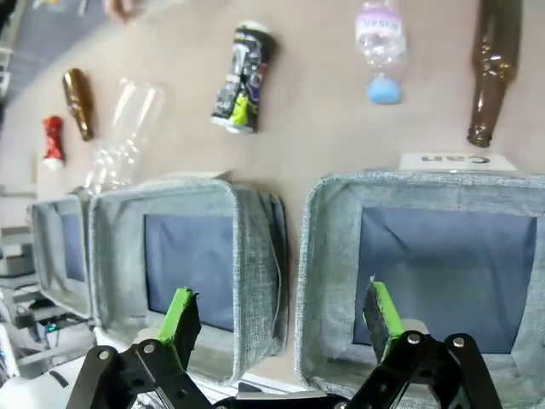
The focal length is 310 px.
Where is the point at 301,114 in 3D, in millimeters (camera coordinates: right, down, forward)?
(36, -114, 357)

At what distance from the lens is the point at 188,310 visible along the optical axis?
0.123m

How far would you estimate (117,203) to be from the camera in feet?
1.480

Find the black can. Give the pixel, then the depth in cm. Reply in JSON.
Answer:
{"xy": [242, 76], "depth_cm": 34.1}

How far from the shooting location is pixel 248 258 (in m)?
0.297

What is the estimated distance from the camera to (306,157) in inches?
14.07

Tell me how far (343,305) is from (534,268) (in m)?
0.224

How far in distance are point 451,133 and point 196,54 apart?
37.5 centimetres

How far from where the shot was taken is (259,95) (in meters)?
0.373

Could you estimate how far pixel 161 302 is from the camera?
474 millimetres

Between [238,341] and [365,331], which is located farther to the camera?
[365,331]

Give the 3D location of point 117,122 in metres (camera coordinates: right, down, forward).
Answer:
(-0.292, -0.164, 0.514)

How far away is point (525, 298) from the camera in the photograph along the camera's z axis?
0.241 meters

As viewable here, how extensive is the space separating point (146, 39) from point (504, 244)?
0.627 metres

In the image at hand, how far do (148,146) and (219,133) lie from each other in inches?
5.75

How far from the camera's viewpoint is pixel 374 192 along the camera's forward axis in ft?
1.016

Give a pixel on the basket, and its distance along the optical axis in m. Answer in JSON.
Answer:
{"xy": [331, 273], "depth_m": 0.335}

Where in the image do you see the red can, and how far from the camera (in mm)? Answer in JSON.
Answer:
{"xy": [52, 138], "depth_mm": 589}

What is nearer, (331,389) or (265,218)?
(331,389)

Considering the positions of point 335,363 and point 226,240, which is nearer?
point 335,363
